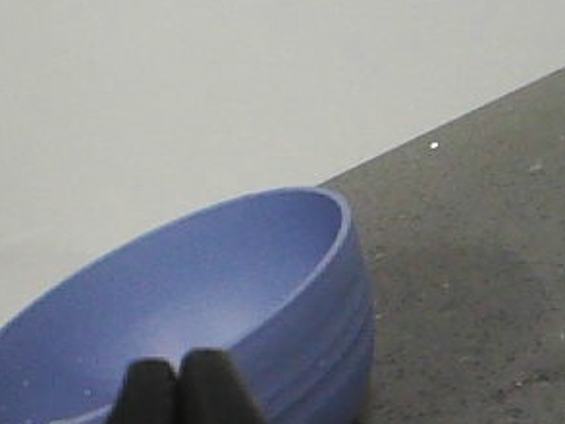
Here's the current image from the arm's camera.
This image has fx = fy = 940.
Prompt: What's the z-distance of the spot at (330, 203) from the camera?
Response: 32.5 centimeters.

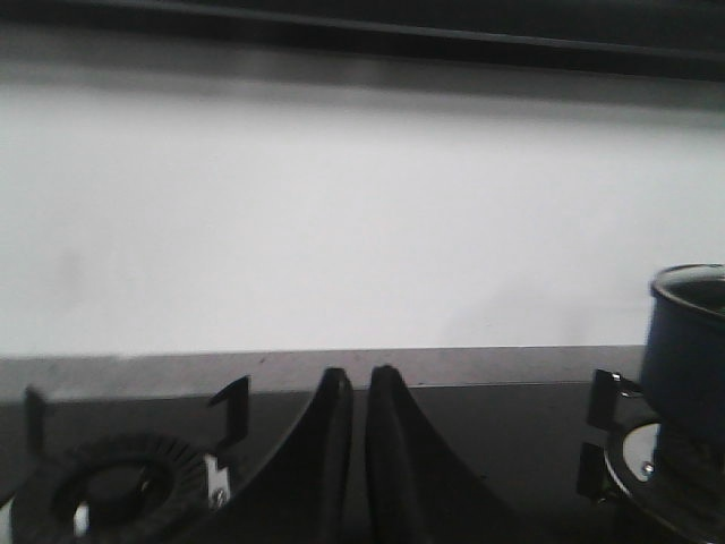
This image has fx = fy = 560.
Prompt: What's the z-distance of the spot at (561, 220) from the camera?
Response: 61.4 centimeters.

